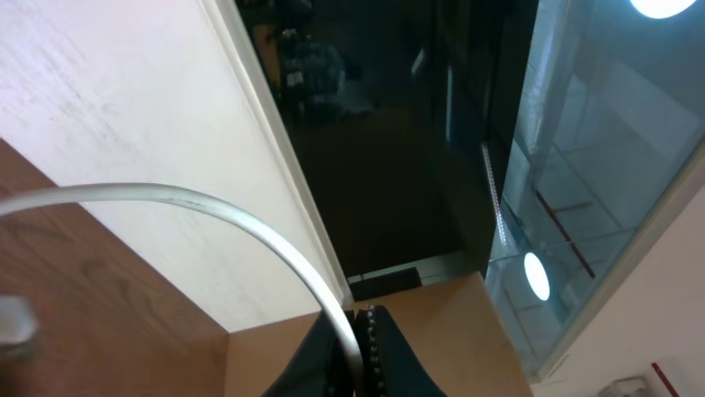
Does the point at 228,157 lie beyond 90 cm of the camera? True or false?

False

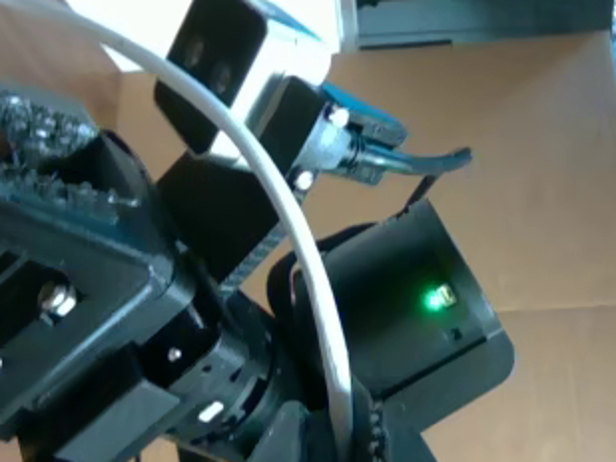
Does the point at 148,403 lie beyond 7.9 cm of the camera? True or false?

True

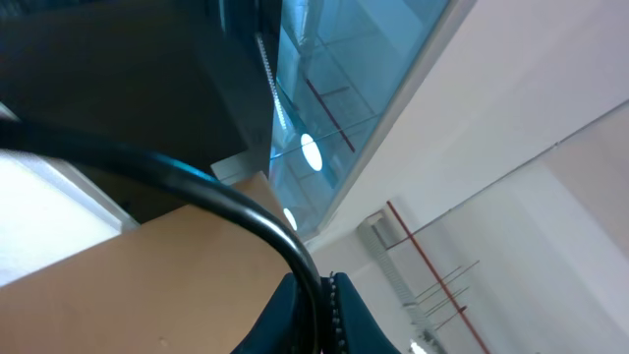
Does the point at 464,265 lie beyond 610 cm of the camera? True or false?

False

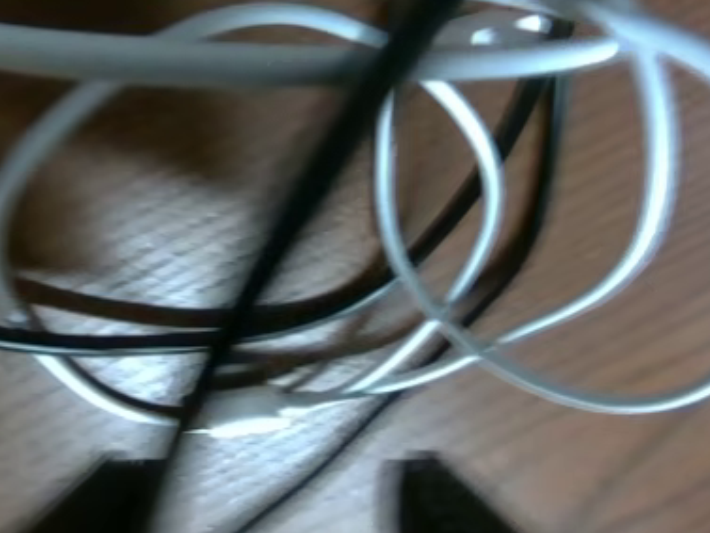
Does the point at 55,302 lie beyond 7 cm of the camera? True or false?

True

